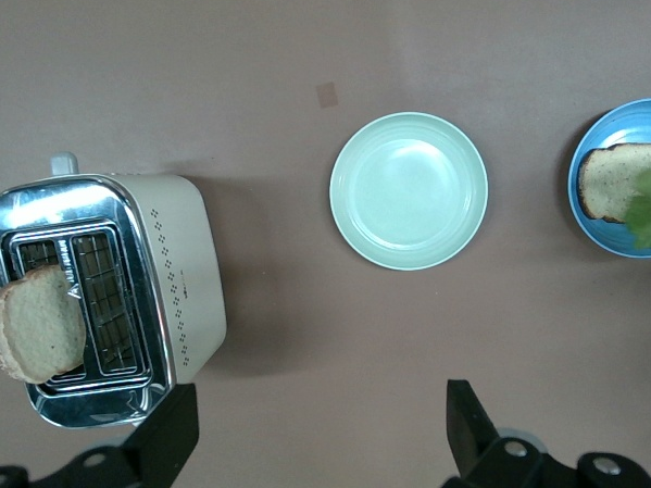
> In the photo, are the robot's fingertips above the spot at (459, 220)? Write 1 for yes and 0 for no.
0
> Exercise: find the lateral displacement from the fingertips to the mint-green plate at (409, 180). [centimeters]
8.4 centimeters right
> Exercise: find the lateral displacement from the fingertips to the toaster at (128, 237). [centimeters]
19.7 centimeters left
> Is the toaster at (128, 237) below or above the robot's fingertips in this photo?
above
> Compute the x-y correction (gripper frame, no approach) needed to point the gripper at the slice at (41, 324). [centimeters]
27.7 centimeters left / 4.3 centimeters down
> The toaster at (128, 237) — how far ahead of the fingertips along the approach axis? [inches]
around 9.0 inches
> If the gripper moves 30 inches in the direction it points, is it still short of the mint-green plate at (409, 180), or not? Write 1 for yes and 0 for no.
0
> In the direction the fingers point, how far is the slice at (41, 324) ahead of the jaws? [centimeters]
around 21.9 centimeters
